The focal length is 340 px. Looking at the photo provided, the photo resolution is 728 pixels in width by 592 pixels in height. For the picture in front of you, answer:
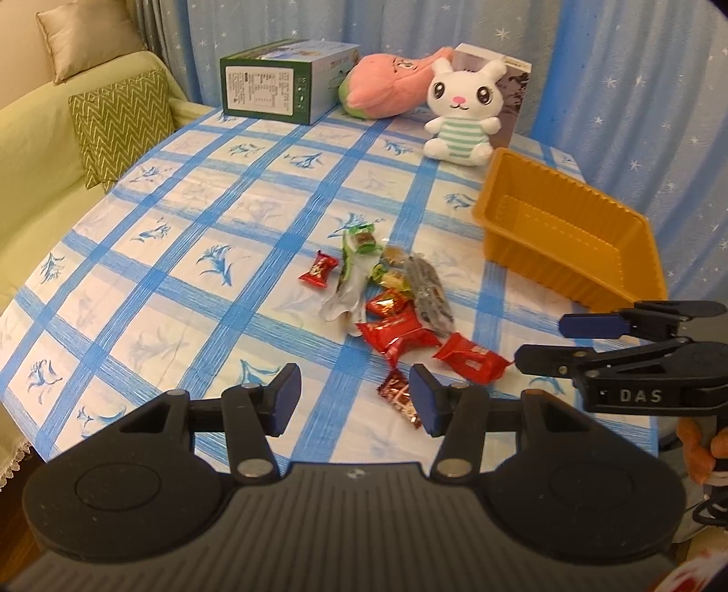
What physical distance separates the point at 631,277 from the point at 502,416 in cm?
45.0

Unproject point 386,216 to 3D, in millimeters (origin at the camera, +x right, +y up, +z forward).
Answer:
(40, 91, 423)

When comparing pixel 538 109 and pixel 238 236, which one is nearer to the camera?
pixel 238 236

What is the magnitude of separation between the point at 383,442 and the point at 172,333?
0.727 ft

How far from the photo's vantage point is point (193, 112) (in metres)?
1.092

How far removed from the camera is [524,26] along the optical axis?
48.1 centimetres

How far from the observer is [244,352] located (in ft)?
0.964

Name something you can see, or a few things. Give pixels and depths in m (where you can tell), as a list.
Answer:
- snacks (396, 301): 0.320 m
- green-and-white carton (282, 82): 0.526 m
- small red-and-foil bar (403, 399)
- checked tablecloth (191, 219): 0.401 m
- pink plush (387, 87): 0.539 m
- white rabbit plush (464, 114): 0.461 m

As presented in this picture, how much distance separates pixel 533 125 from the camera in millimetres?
664

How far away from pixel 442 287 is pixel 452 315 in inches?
1.45

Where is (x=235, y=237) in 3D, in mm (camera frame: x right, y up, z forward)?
(-143, 62, 386)

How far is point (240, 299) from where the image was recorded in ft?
1.085

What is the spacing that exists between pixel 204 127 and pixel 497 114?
537 millimetres

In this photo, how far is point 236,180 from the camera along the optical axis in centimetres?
45.6

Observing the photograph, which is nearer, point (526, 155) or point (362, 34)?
point (526, 155)

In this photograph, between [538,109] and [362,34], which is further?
[362,34]

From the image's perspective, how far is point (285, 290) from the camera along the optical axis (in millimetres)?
342

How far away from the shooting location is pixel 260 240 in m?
0.385
